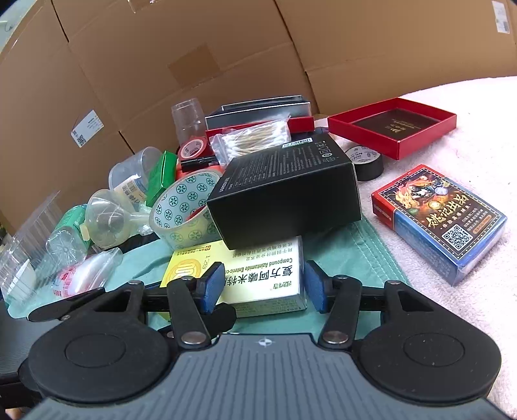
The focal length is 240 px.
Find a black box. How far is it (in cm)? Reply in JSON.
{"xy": [287, 193], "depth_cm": 15.0}
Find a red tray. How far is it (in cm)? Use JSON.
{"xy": [394, 124], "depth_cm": 24.2}
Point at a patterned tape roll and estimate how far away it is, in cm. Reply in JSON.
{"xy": [184, 210], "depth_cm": 27.3}
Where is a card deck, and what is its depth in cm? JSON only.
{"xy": [439, 219], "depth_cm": 12.2}
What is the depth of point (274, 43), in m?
0.316
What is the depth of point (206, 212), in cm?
20.2
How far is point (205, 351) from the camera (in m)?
0.051
